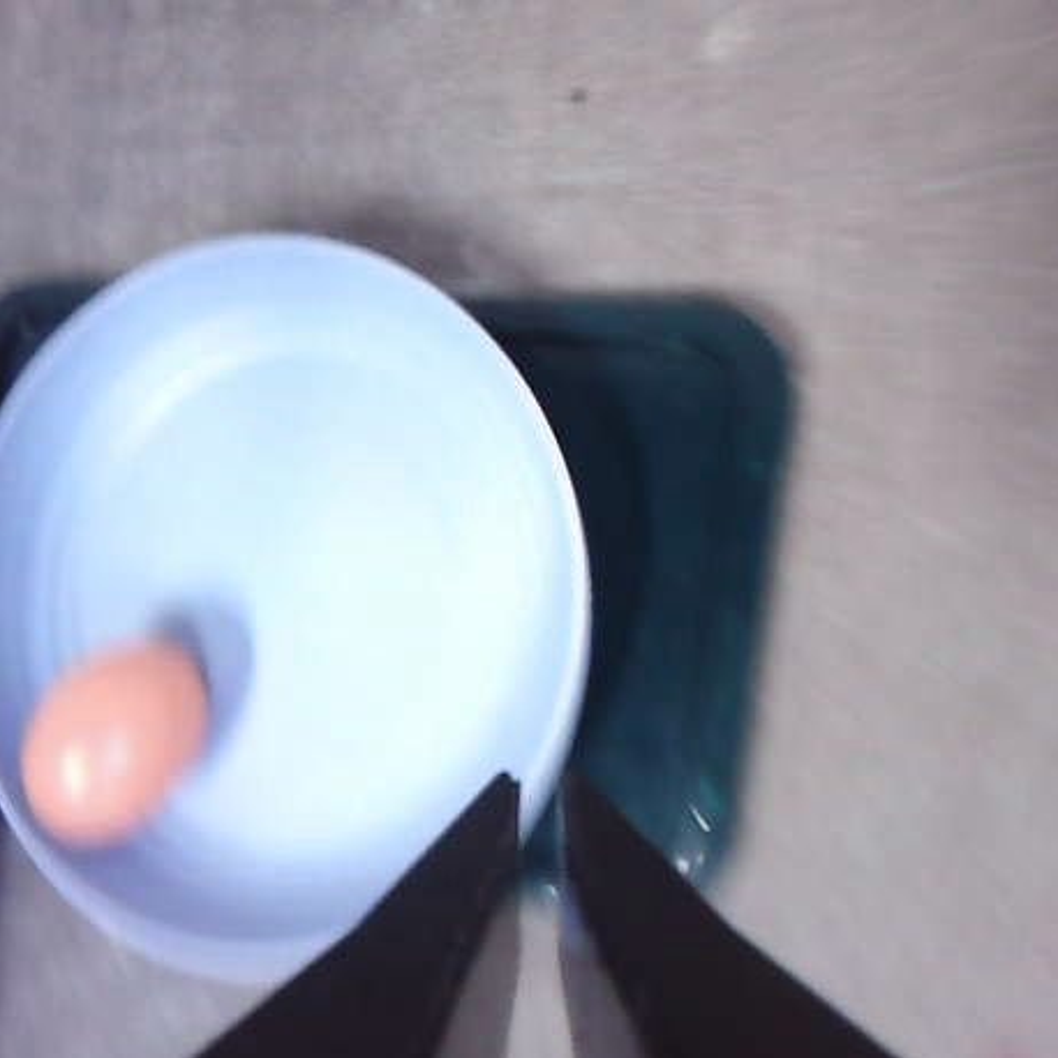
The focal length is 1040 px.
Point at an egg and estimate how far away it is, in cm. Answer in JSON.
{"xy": [116, 728], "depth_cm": 28.4}
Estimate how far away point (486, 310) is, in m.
0.28
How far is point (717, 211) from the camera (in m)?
0.26
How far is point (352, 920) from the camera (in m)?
0.27
